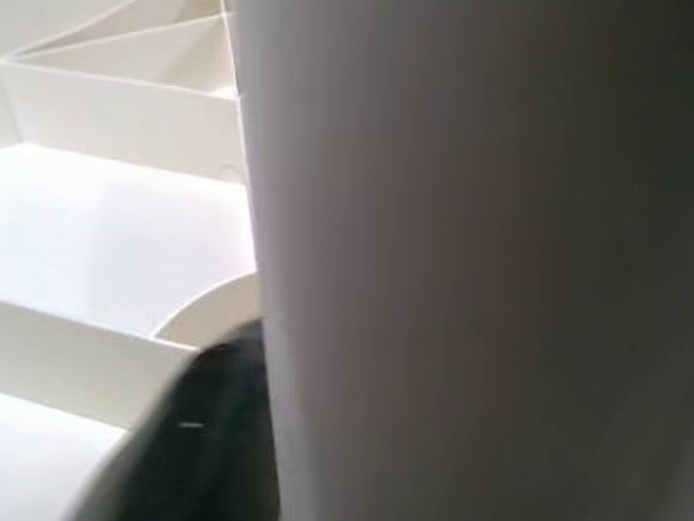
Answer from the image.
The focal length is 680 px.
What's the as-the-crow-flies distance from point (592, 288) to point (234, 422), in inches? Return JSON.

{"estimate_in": 1.4}

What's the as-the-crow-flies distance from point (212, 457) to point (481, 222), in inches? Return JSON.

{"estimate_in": 1.3}

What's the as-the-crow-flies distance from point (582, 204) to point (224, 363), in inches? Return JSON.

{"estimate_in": 1.6}

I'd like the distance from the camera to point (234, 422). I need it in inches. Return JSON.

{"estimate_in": 2.7}

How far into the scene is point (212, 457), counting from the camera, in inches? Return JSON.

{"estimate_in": 2.6}

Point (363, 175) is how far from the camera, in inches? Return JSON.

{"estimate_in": 2.0}

